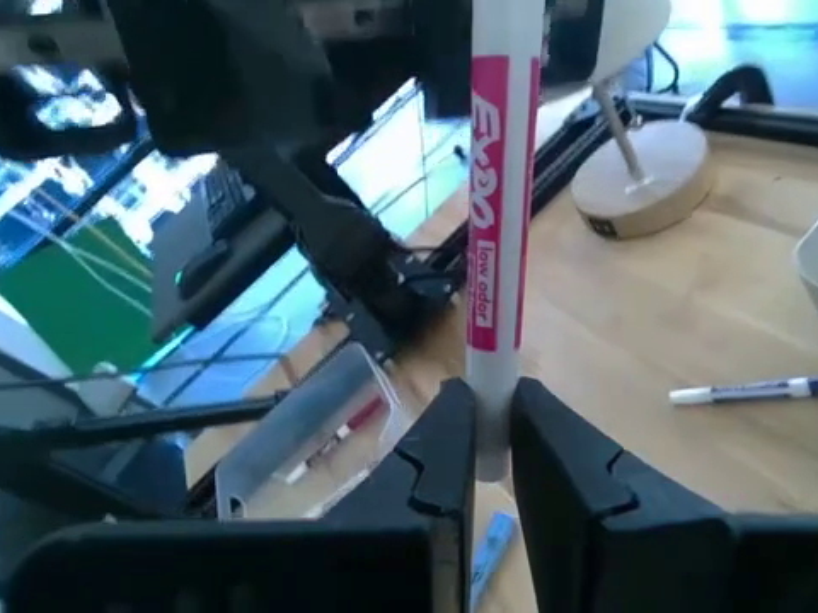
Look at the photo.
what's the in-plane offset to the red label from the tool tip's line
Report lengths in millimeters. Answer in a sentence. Jog 2 mm left and 38 mm up.
